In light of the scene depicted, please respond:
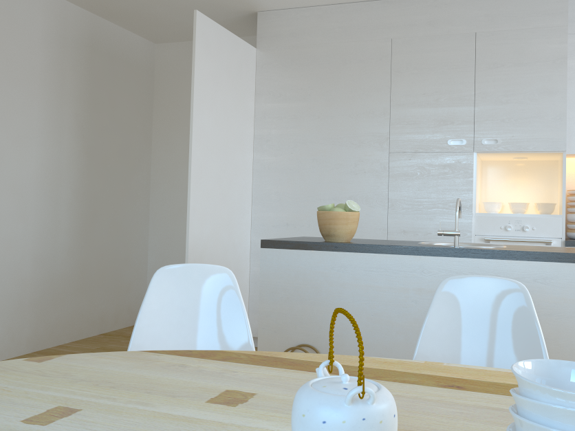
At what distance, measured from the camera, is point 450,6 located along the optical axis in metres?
4.31

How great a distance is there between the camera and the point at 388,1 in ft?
14.7

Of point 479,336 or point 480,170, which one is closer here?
point 479,336

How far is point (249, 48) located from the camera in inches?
186

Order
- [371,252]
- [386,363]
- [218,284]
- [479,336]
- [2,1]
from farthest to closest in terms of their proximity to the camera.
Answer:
1. [2,1]
2. [371,252]
3. [218,284]
4. [479,336]
5. [386,363]

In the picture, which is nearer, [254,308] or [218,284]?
[218,284]

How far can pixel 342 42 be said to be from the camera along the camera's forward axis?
461 centimetres

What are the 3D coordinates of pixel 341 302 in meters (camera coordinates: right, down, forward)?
(0.24, 0.39, 2.73)

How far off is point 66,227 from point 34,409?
159 inches

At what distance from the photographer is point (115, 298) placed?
5.48 metres

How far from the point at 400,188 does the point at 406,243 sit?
5.39ft

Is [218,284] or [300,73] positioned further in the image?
[300,73]

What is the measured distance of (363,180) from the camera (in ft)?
14.9

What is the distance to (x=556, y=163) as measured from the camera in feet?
15.1

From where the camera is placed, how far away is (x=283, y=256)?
9.28ft

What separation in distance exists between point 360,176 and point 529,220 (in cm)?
123

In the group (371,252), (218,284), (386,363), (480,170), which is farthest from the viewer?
(480,170)

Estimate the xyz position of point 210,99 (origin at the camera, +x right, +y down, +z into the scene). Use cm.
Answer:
(-53, -80, 418)

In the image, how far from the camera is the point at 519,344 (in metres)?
1.77

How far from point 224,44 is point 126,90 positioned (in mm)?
1548

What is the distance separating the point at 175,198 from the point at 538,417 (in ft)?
17.4

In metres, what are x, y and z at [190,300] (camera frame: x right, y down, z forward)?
(-0.32, 0.28, 1.99)

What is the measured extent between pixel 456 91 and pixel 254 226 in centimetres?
185
